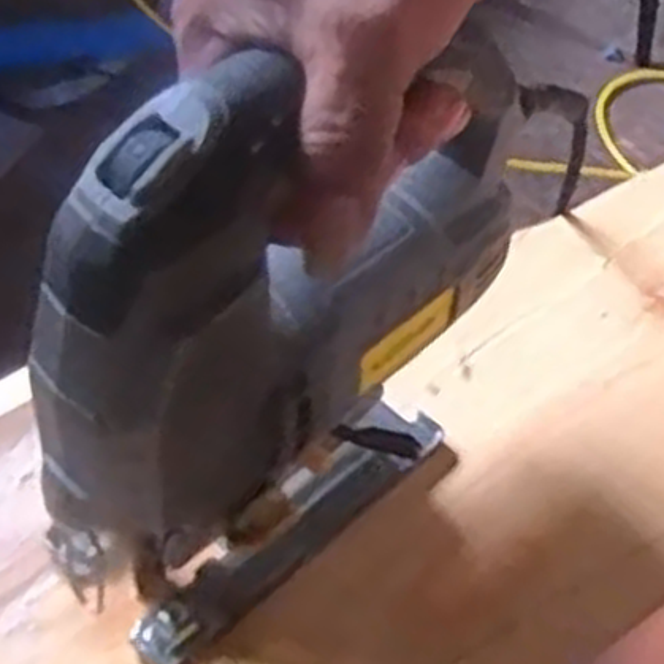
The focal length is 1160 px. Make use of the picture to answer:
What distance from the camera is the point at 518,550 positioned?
45.1 cm

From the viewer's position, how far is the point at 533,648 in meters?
0.425

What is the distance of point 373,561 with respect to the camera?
44.5 cm

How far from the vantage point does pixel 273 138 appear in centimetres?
30.0

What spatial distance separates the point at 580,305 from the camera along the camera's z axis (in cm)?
53.7

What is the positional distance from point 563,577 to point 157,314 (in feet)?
0.707

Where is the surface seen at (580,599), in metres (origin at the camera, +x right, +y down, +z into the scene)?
(0.090, 0.096, 0.438)

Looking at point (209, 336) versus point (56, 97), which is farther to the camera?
point (56, 97)

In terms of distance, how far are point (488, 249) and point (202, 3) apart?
150 millimetres

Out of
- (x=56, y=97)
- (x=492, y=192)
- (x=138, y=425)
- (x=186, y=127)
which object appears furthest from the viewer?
(x=56, y=97)

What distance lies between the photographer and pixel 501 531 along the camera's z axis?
1.496 ft

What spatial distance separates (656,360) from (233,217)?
0.908 feet

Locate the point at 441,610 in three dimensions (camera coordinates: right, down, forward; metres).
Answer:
(0.039, 0.099, 0.434)

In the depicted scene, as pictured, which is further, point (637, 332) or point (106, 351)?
point (637, 332)

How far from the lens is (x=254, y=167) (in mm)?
300

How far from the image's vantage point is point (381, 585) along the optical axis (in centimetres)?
44.0

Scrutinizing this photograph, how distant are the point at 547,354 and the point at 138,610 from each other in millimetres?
209

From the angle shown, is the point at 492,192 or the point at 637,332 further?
the point at 637,332

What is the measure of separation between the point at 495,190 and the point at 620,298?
0.492 ft

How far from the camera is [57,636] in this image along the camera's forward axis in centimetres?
41.4

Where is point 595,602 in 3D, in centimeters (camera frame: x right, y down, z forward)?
(9.5, 9.7, 43.8)

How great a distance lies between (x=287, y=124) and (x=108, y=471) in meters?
0.111

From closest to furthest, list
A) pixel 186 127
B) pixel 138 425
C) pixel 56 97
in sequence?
pixel 186 127
pixel 138 425
pixel 56 97
